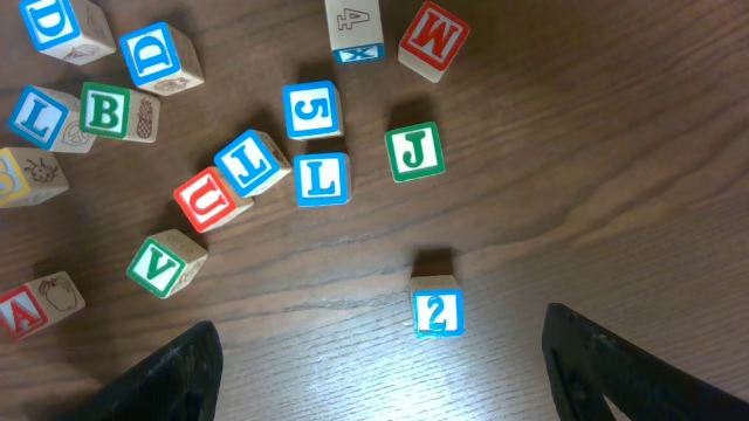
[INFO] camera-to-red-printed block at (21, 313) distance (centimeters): 24.0
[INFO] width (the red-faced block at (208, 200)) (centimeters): 3.2
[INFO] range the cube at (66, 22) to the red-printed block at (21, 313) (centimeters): 18.2
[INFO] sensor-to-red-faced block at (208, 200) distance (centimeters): 22.6
